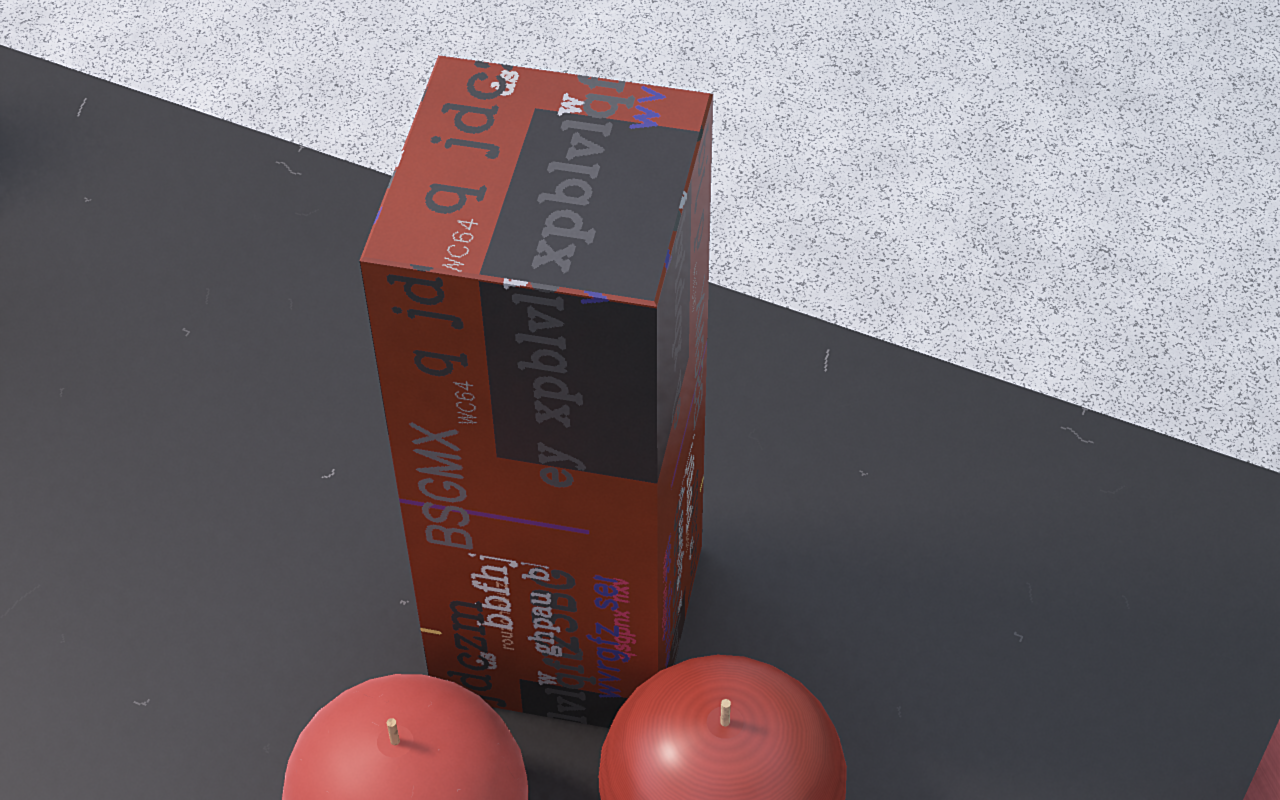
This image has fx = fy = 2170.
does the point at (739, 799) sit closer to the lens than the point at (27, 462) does yes
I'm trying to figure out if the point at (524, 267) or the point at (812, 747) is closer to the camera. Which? point at (524, 267)
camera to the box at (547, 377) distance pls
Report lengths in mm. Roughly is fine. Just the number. 522
